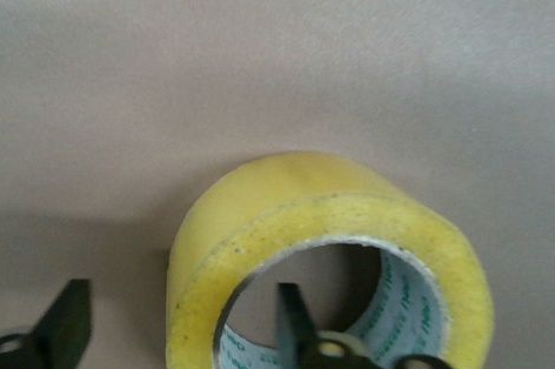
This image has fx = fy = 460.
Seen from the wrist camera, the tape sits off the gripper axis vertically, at 1.9 inches up.
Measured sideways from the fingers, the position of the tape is 1.2 inches to the right.
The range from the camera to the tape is 5.2 inches.
